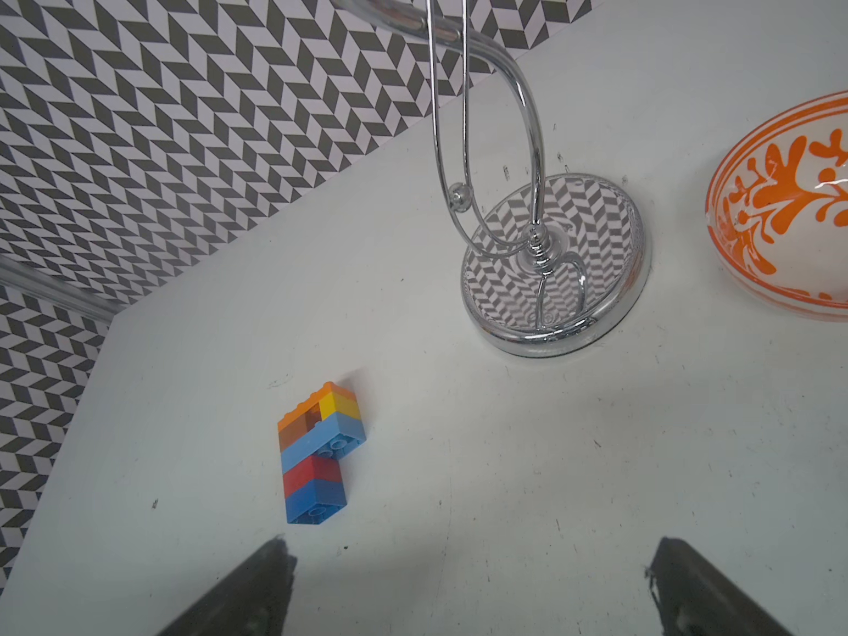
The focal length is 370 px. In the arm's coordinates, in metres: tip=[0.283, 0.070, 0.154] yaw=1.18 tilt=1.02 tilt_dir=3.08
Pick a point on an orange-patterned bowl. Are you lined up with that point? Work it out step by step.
Orange-patterned bowl: at (834, 210)
Spot straight below the gripper: (580, 554)
Error right in the image ~ 0.158 m
Error up in the image ~ 0.155 m
Image right, in the arm's axes = (cos(yaw), sin(yaw)) = (cos(1.18), sin(1.18)) = (0.381, 0.925)
Image up, in the arm's axes = (-sin(yaw), cos(yaw)) = (-0.925, 0.381)
Move = error right * image right + error up * image up = 0.158 * (0.381, 0.925) + 0.155 * (-0.925, 0.381) = (-0.083, 0.205) m
Goal = tip + move = (0.283, 0.070) + (-0.083, 0.205) = (0.200, 0.275) m
Distance to move = sqrt((-0.083)**2 + 0.205**2) = 0.221 m
Lined up (within 0.02 m)? 0.221 >= 0.02, so no
